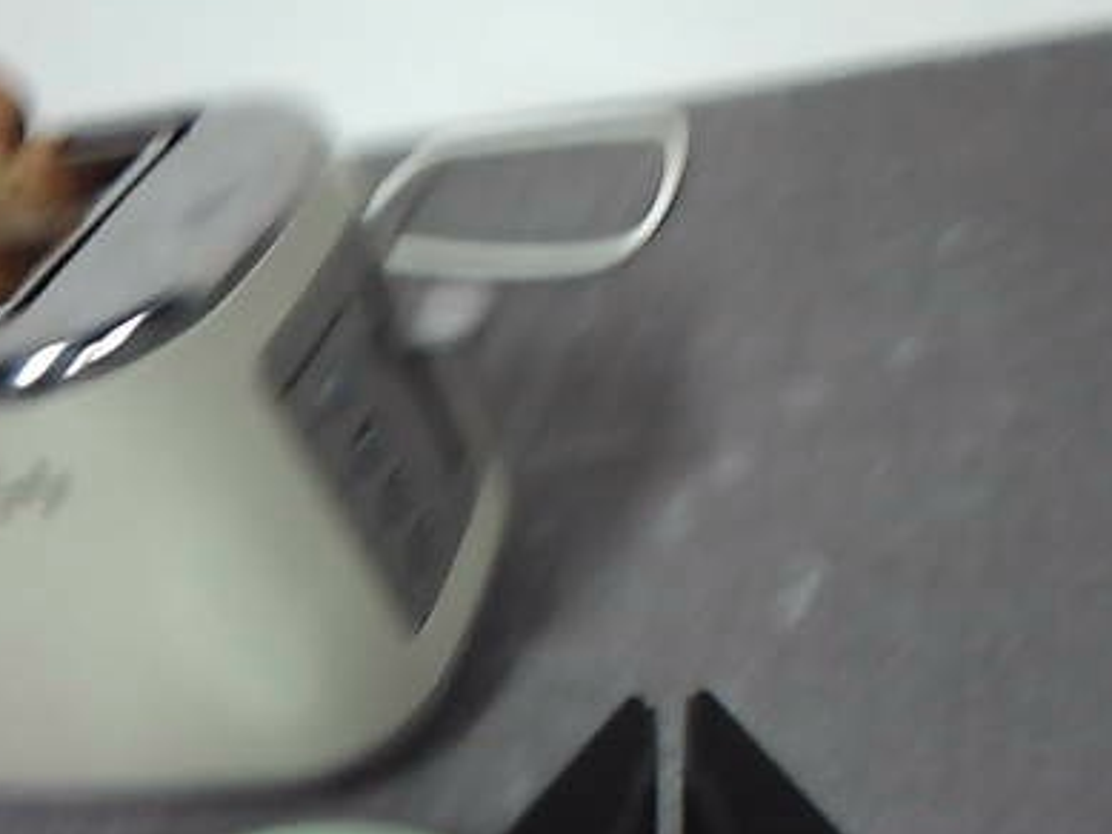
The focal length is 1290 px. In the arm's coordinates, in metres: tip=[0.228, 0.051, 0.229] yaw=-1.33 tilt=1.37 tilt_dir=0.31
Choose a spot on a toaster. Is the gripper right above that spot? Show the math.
Toaster: pixel (72, 518)
Where the gripper would land: below the picture
Error right in the picture ≈ -0.174 m
Error up in the picture ≈ 0.169 m
Picture right, in the arm's axes = (cos(yaw), sin(yaw)) = (cos(-1.33), sin(-1.33)) = (0.238, -0.971)
Picture up, in the arm's axes = (-sin(yaw), cos(yaw)) = (0.971, 0.238)
Move = error right × picture right + error up × picture up = -0.174 × (0.238, -0.971) + 0.169 × (0.971, 0.238) = (0.123, 0.209) m
Goal = tip + move = (0.228, 0.051) + (0.123, 0.209) = (0.351, 0.260) m
Distance to move = √(0.123² + 0.209²) = 0.243 m
Lined up (within 0.02 m)? 0.243 ≥ 0.02, so no
